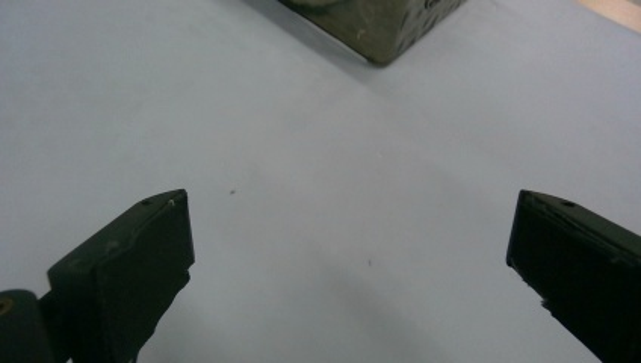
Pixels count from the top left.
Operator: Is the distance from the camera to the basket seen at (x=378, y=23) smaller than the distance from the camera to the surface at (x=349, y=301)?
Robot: No.
